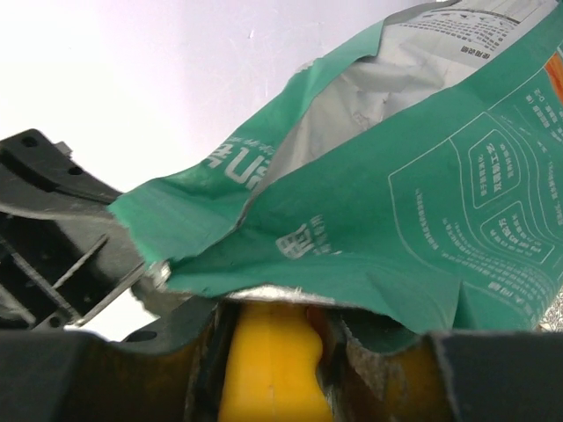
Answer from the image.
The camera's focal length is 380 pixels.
How far from the camera would you say the yellow scoop handle near column 273, row 369 is? Tell me briefly.
Answer: 7.7 centimetres.
Looking at this photo, what's the depth of the surface at column 446, row 111? Tell me briefly.
Answer: The depth is 16.6 centimetres.
Work out whether the surface at column 262, row 307 or the surface at column 498, row 82 is the more distant one. Tell me briefly.
Answer: The surface at column 498, row 82 is more distant.
Quick one: depth of the surface at column 7, row 239? Tell me briefly.
Answer: 18.4 centimetres from the camera.
How far away from the viewer does the surface at column 96, row 289 sit? Tell me briefly.
Answer: It's about 19.5 centimetres away.
